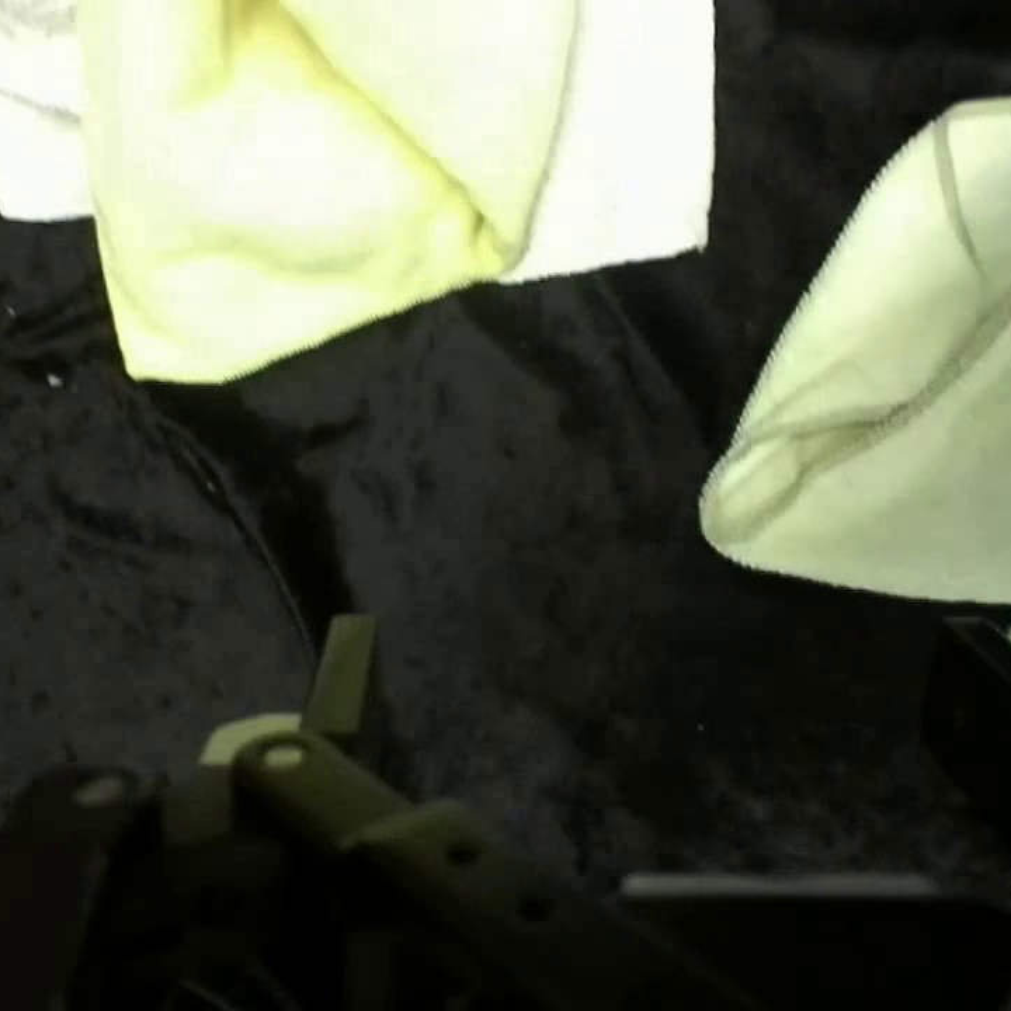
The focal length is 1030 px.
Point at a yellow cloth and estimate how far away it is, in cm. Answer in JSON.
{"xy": [319, 131], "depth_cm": 33.5}
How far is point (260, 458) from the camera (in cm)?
38.2
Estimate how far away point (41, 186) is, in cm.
37.2
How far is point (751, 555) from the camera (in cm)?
34.1
